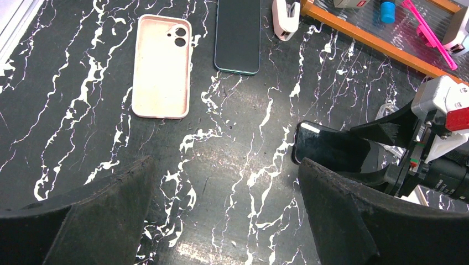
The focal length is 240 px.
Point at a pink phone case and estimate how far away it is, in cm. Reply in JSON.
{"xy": [161, 66], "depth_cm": 34.1}
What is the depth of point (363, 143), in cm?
39.9
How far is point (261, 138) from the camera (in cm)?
36.0
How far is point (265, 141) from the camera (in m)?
0.360
